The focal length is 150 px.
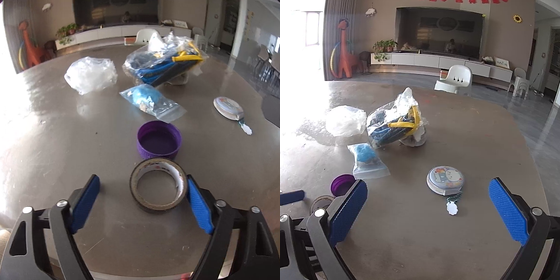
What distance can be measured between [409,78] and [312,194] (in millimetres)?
2560

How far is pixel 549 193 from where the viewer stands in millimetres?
628

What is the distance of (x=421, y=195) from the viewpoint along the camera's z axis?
20.6cm

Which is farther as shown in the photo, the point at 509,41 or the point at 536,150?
the point at 509,41

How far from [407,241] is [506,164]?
234 millimetres

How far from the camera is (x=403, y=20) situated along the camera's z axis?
7.020 feet

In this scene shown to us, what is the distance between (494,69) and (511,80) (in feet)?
1.497

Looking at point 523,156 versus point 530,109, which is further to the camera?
point 530,109

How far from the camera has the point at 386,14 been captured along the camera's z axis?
2134 mm

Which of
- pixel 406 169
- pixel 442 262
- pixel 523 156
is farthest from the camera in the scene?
pixel 523 156

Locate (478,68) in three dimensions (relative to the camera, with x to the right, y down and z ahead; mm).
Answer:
(995, -1253, 2251)

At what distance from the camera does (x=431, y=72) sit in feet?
8.537

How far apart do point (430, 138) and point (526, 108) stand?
2229 mm

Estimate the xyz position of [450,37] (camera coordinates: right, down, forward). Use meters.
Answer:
(0.523, -1.824, 2.176)

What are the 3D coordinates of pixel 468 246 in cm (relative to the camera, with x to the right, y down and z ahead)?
(5.6, 12.8, 14.1)

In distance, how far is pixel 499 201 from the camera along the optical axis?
8.3 centimetres

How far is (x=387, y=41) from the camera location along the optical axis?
2380 millimetres

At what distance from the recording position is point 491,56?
225.2 cm

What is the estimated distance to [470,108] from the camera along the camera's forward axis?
19.13 inches

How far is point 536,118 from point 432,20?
2.345 metres

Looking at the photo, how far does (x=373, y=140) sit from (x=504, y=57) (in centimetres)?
298.7

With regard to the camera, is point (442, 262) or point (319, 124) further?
point (319, 124)

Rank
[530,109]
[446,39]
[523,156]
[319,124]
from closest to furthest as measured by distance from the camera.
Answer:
[523,156], [319,124], [530,109], [446,39]
